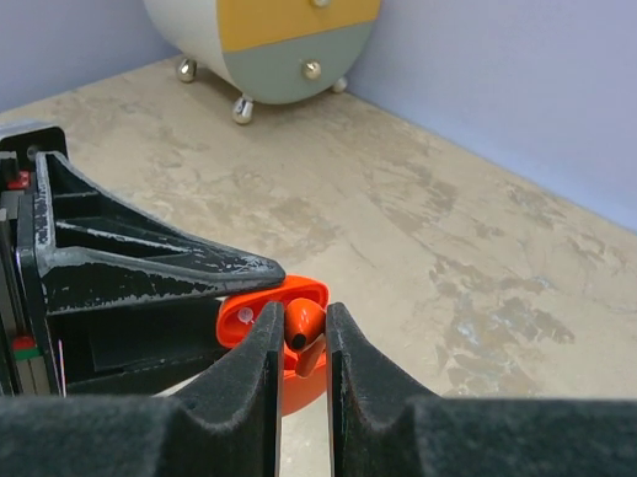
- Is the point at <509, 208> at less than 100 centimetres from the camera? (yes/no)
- Yes
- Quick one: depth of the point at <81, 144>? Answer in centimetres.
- 50.9 centimetres
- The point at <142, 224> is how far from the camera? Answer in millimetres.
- 189 millimetres
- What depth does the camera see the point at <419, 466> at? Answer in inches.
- 1.4 inches
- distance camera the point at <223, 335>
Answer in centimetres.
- 17.0 centimetres
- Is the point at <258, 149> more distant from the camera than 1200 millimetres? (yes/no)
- No
